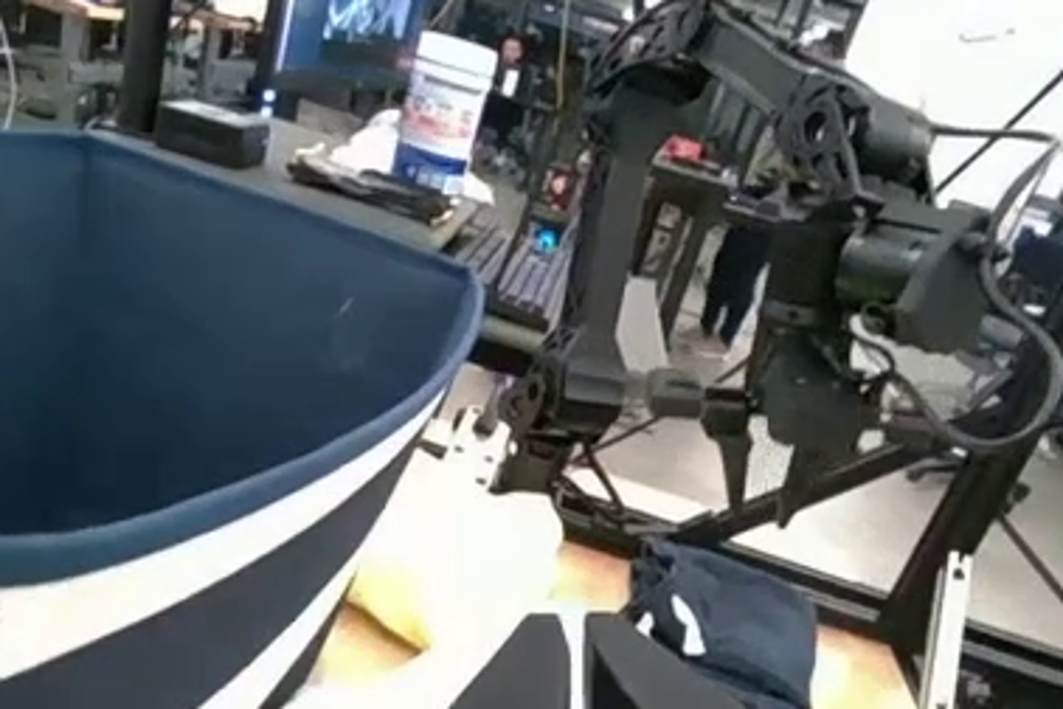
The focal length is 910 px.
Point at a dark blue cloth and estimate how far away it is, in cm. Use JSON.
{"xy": [752, 614], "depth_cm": 74.7}
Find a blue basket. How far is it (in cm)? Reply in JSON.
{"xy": [9, 386], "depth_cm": 54.6}
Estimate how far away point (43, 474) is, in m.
0.591
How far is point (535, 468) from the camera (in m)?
0.837
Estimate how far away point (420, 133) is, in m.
1.276
